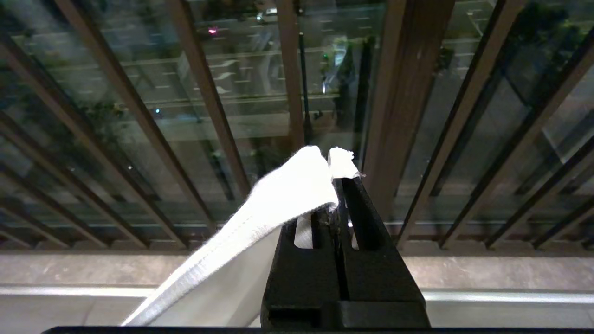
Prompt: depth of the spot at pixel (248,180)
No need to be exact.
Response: 27 inches

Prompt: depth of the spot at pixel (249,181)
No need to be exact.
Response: 27 inches

